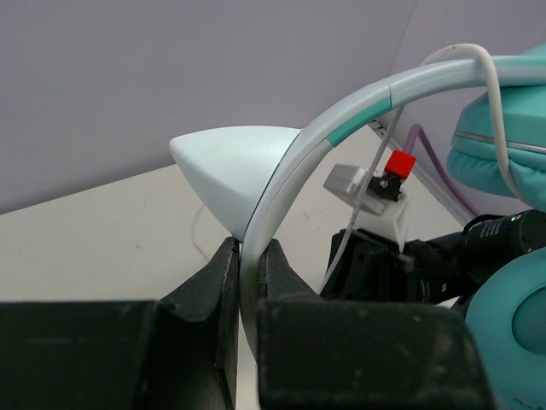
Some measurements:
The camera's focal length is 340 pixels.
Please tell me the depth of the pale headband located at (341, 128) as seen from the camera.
11 centimeters
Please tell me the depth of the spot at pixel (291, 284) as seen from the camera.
9 centimeters
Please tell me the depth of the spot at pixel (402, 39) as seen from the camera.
74 centimeters
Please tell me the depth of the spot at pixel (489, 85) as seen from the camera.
10 centimeters
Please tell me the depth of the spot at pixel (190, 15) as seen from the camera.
51 centimeters
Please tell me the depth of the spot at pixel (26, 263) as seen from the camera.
57 centimeters
